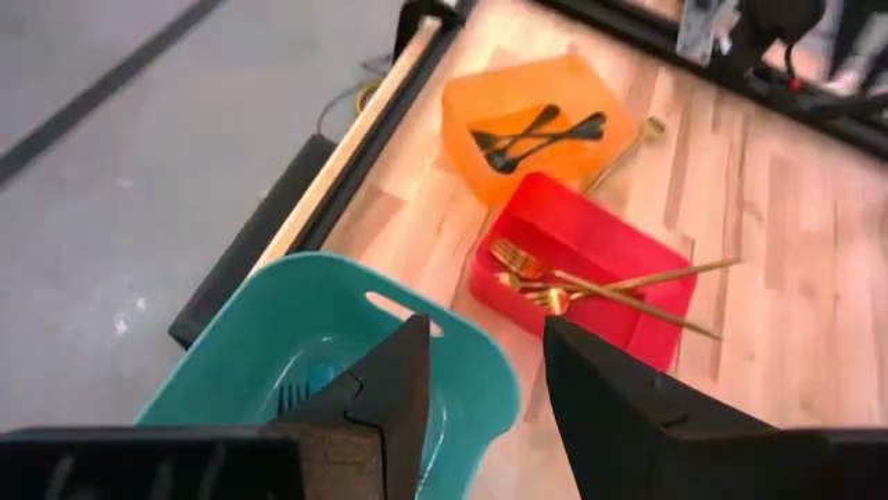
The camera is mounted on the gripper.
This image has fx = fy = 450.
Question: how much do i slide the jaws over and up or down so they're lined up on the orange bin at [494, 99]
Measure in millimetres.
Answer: Right: 41 mm, then up: 47 mm.

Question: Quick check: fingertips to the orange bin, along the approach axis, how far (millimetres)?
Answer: Roughly 442 mm.

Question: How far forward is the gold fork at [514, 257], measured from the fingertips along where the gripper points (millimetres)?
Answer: Roughly 327 mm.

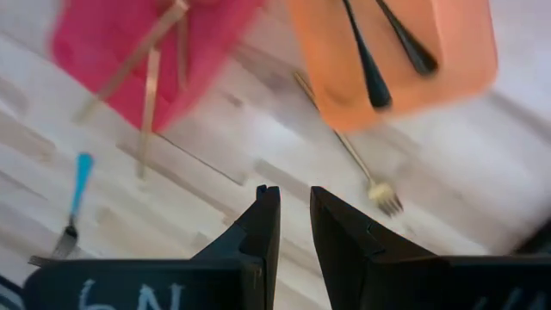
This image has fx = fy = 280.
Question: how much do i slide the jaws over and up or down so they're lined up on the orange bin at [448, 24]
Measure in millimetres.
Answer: Right: 141 mm, then up: 75 mm.

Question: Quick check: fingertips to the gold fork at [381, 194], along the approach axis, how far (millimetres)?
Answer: Roughly 167 mm.

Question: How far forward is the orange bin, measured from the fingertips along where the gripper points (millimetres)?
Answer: Roughly 169 mm.

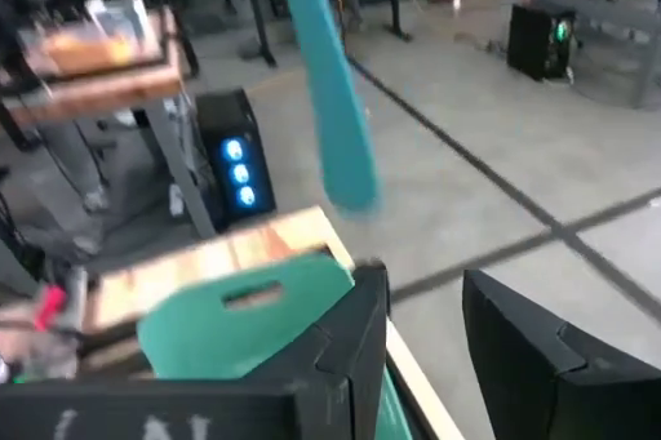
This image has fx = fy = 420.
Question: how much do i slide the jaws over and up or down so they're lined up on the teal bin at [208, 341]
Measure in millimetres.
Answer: Left: 194 mm, then down: 199 mm.

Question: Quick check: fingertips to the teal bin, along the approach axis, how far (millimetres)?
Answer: Roughly 248 mm.

